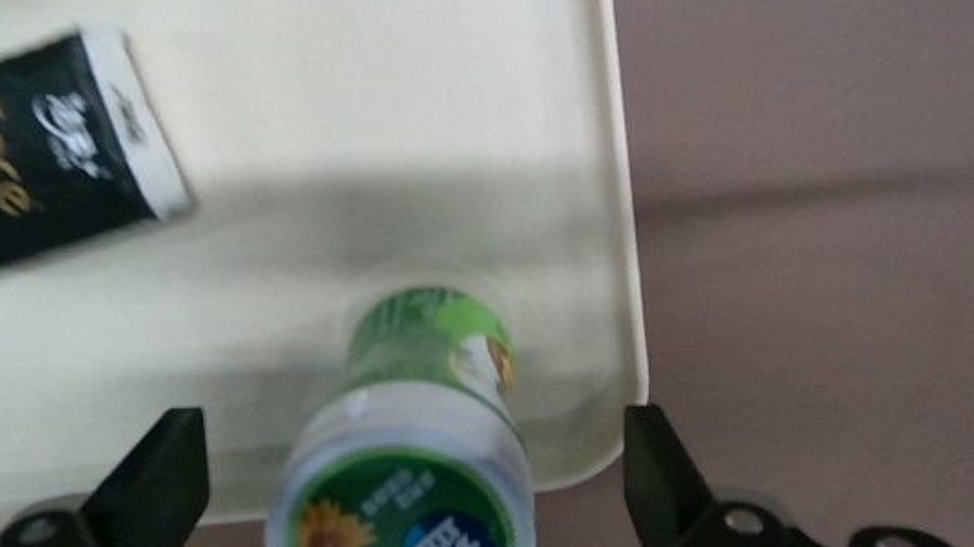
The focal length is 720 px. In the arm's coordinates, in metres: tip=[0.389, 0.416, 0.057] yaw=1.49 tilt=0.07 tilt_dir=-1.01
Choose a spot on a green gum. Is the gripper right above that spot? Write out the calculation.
Green gum: at (409, 466)
Spot straight below the gripper: (421, 413)
Offset right in the picture ≈ 0.000 m
Offset up in the picture ≈ 0.000 m
Picture right, in the arm's axes = (cos(yaw), sin(yaw)) = (cos(1.49), sin(1.49)) = (0.081, 0.997)
Picture up, in the arm's axes = (-sin(yaw), cos(yaw)) = (-0.997, 0.081)
Move = offset right * picture right + offset up * picture up = 0.000 * (0.081, 0.997) + 0.000 * (-0.997, 0.081) = (0.000, 0.000) m
Target = tip + move = (0.389, 0.416) + (0.000, 0.000) = (0.389, 0.416) m
Length of the move = sqrt(0.000^2 + 0.000^2) = 0.000 m
Lined up (within 0.02 m)? 0.000 < 0.02, so yes
